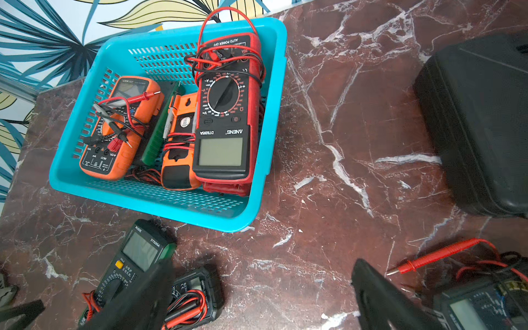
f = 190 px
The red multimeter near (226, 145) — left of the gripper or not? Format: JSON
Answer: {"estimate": true}
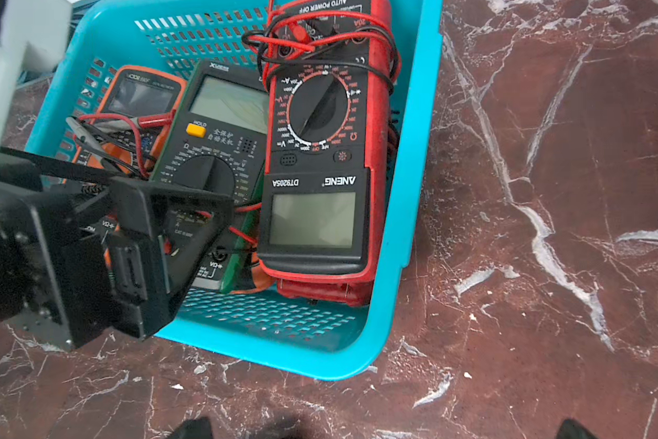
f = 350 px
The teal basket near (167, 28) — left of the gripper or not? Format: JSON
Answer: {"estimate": true}
